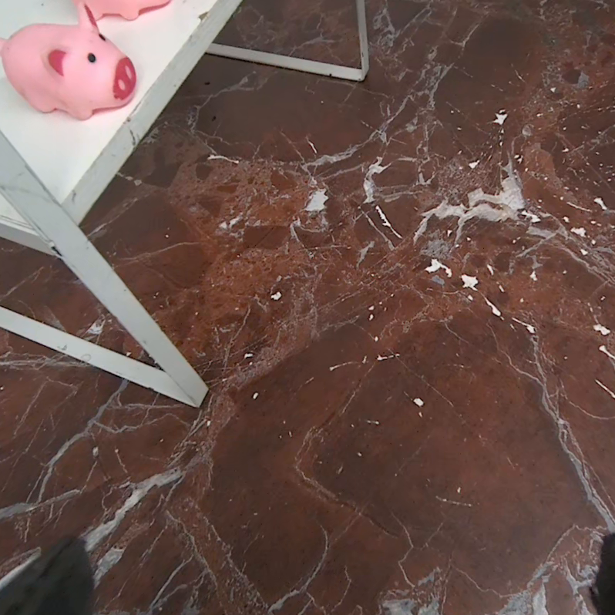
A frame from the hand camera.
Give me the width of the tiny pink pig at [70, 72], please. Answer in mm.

42 mm.

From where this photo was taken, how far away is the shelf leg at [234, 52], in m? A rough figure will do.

0.48 m.

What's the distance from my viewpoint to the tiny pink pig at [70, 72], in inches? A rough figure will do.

7 in.

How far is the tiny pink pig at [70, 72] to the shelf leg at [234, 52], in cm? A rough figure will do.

31 cm.

